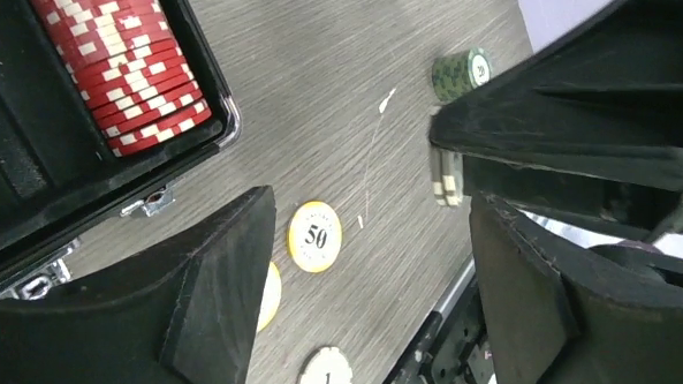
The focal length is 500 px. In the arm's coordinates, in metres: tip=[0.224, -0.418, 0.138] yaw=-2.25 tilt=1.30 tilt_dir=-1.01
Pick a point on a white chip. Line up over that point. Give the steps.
White chip: at (326, 375)
Going straight down, the gripper lands at: (168, 225)
Error right in the picture ≈ 0.103 m
Error up in the picture ≈ -0.076 m
Picture right, in the arm's axes = (cos(yaw), sin(yaw)) = (cos(-2.25), sin(-2.25)) = (-0.628, -0.778)
Picture up, in the arm's axes = (-sin(yaw), cos(yaw)) = (0.778, -0.628)
Move = error right · picture right + error up · picture up = 0.103 · (-0.628, -0.778) + (-0.076) · (0.778, -0.628) = (-0.124, -0.032) m
New position = tip + move = (0.224, -0.418) + (-0.124, -0.032) = (0.100, -0.450) m
Length of the move = √((-0.124)² + (-0.032)²) = 0.128 m
Lined up to begin with (within 0.02 m)? 0.128 ≥ 0.02, so no
